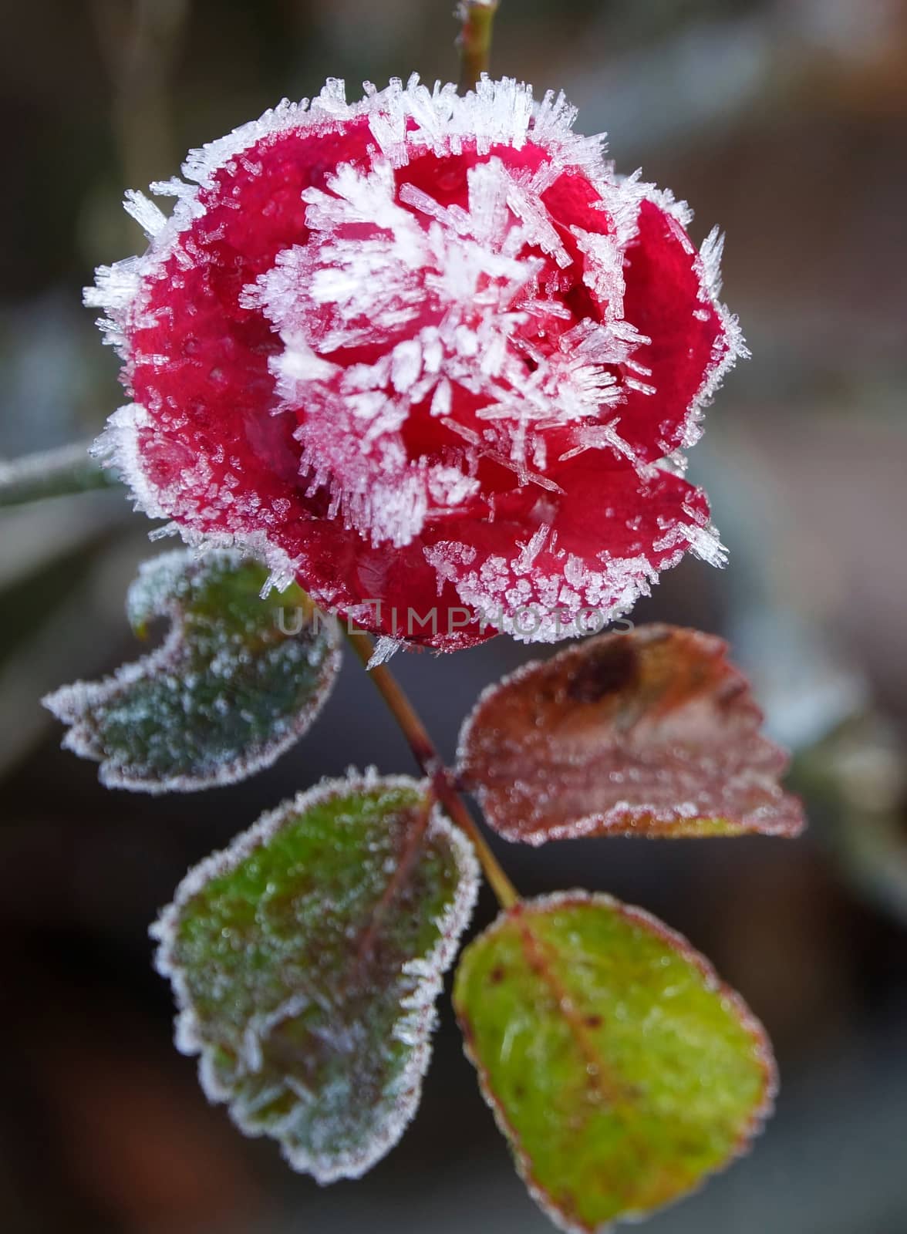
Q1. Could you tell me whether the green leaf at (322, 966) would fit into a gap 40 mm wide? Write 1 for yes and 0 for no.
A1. 1

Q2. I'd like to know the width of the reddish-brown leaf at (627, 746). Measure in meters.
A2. Somewhere near 0.016 m.

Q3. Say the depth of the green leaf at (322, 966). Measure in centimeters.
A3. Close to 12.5 cm.

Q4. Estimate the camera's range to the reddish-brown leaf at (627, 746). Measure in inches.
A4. Looks like 5.2 in.

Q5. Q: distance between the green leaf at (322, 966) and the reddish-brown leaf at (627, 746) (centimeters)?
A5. About 2.9 cm, straight-line.

